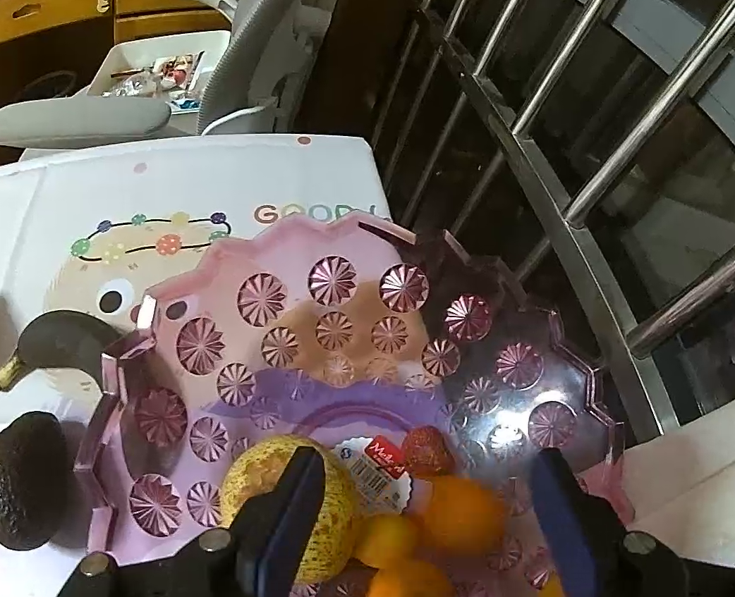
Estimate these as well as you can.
1. What is the direct line distance between the dark banana at [61, 339] and the blurred orange at [460, 514] in cm?
25cm
2. Now find how far the strawberry at [424, 450] is from the spot at pixel [290, 8]. Report lengths in cm.
45cm
3. I want to know how far the dark banana at [61, 339] is from the camera. Report lengths in cm.
22cm
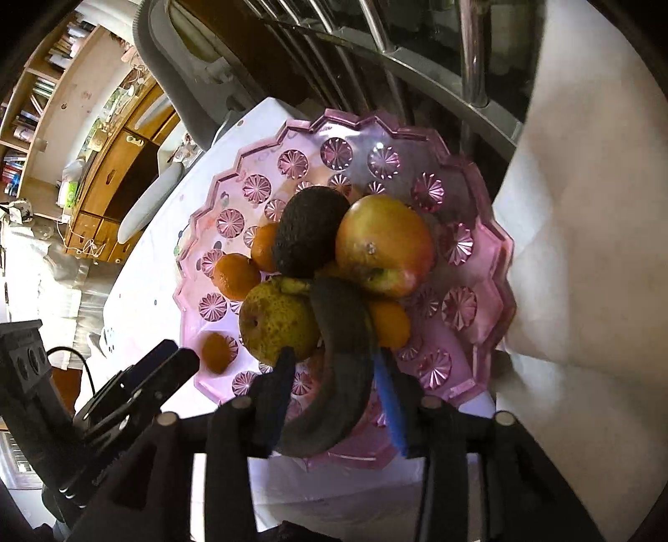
4. What is the direct line distance between the spot at pixel [425, 383] and the pink bowl at [480, 267] in cm?
8cm
5. Now find how far the spot at pixel [193, 367] is from the spot at pixel [150, 220]. Report lengths in cm.
43cm
6. I want to know how far the pink bowl at [480, 267] is from the camera. Report lengths in cm.
14cm
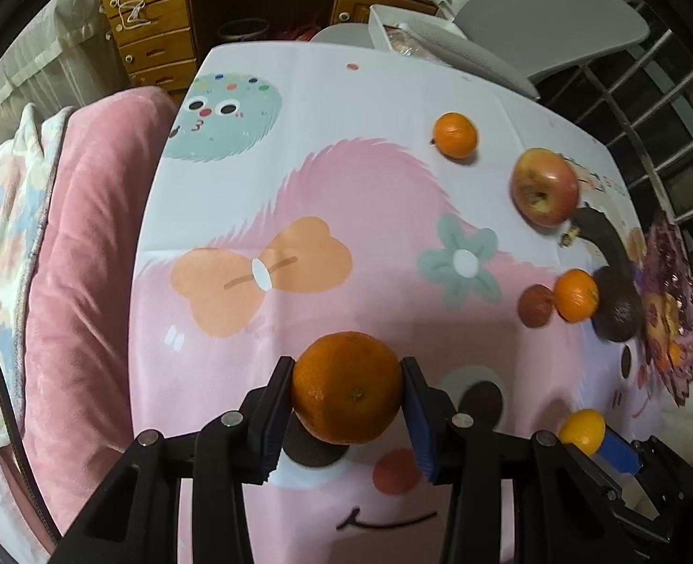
7. What is the direct line distance between the spot at pixel [148, 219] and the deep orange mandarin at [347, 388] in cm?
17cm
8. Now find how far the spot at pixel [418, 59] is from the spot at pixel [459, 282]. Report lengths in cm.
28cm
9. I want to know how far the deep orange mandarin at [347, 388] is from the camera. Report lengths in cm.
9cm
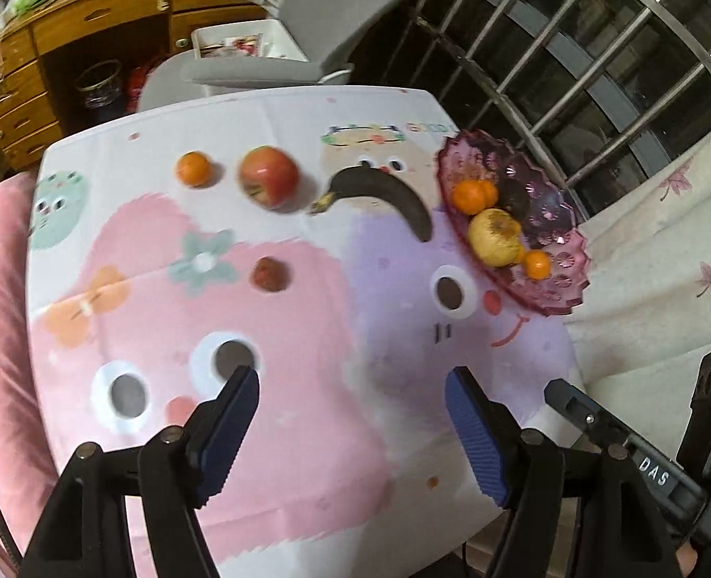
10. What is the direct line distance between the small reddish-brown fruit at [270, 275] and the grey office chair at [299, 41] in cm?
67cm
11. Now find how far the spot at pixel [400, 96] is from the red apple at [268, 183]. Report lengths in cm.
35cm
12. I want to know how far the blackened banana at [382, 192] is from the camera. Report lengths in cm.
37cm
